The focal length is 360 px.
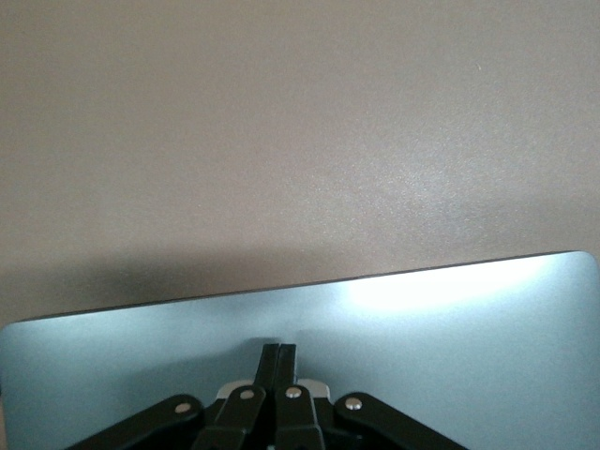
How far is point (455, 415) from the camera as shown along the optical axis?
185 mm

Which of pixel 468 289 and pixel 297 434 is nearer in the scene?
pixel 297 434

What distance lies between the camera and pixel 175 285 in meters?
0.189

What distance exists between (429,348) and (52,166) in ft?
0.713

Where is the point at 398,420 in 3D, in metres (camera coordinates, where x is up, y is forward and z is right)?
(-0.053, 0.101, 0.027)

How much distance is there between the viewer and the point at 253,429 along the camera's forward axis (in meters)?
0.099

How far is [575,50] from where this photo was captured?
0.637 ft

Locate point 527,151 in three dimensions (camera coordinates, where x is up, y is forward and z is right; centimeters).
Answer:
(4.2, 19.3, 12.0)

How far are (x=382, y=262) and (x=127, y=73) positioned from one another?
0.548 feet

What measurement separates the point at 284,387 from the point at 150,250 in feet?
0.357

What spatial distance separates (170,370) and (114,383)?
0.028 metres

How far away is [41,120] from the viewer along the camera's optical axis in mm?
188

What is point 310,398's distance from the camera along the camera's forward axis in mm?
116

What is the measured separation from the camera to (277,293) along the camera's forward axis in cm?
18.5

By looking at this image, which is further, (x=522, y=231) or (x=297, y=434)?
(x=522, y=231)

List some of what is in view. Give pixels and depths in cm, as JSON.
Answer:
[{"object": "lid", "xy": [423, 356], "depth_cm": 18.6}]

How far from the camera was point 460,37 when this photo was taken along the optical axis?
193 mm
